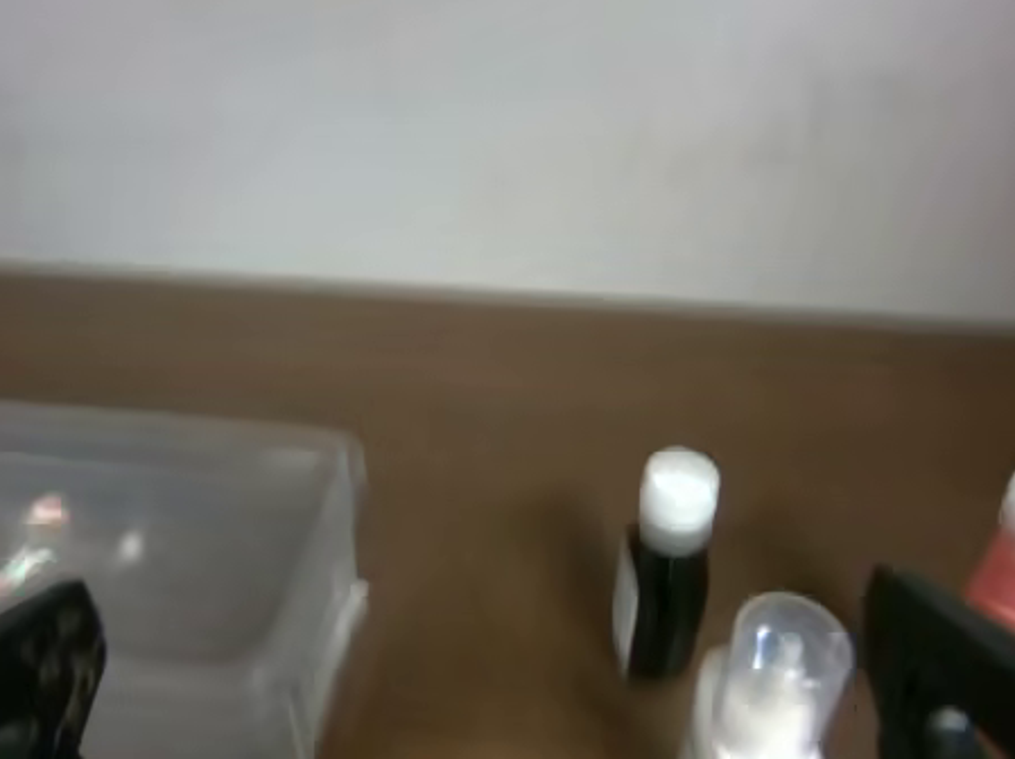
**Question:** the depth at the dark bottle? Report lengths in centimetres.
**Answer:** 30.7 centimeters.

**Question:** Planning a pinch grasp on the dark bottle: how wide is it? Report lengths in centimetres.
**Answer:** 3.6 centimeters.

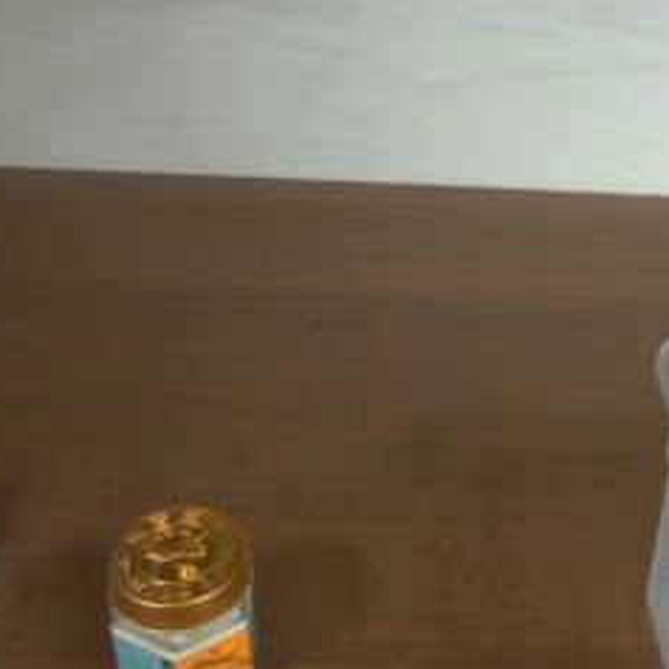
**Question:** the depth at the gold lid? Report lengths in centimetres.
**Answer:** 26.2 centimeters.

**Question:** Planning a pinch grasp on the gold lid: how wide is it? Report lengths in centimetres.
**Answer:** 3.9 centimeters.

